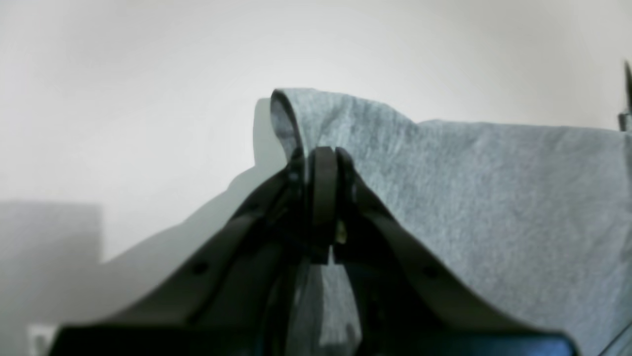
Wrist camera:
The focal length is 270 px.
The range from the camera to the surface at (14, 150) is 0.101 metres.
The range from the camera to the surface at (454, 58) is 0.205 metres.
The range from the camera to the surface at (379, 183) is 0.161 metres.
